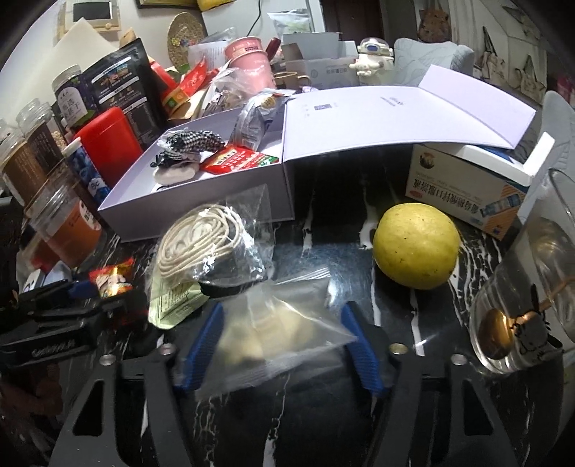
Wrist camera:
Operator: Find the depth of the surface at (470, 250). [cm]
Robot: Somewhere near 14.1 centimetres.
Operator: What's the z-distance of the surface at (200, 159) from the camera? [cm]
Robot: It's 28.0 centimetres away.
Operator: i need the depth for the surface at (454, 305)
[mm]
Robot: It's about 119 millimetres away.
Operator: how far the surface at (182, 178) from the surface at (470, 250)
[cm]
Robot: It's about 32.8 centimetres.
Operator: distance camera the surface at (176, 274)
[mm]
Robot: Maybe 145 millimetres.
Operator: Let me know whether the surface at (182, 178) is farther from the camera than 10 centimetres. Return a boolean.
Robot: true
